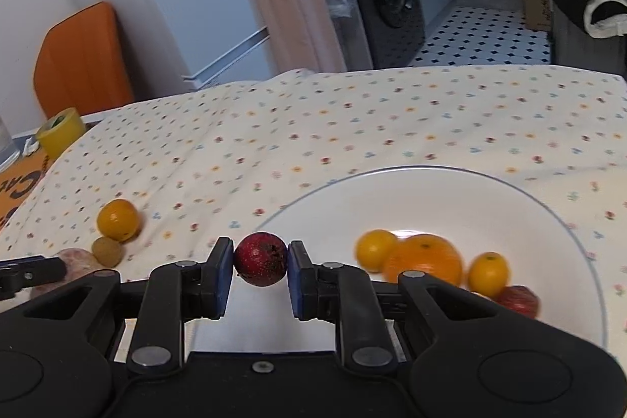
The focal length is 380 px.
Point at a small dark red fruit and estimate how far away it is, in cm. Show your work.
Pixel: (261, 259)
Opposite edges: (260, 232), (260, 287)
Apparent span = 287 - 232 = 55 px
True span ≈ 2.0 cm
Depth = focal length × true span / apparent span = 380 × 2.0 / 55 = 13.8 cm
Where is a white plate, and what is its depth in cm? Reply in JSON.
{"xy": [429, 198], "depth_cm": 20.9}
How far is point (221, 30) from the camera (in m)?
1.047
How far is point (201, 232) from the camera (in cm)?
29.2
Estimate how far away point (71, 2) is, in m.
1.174
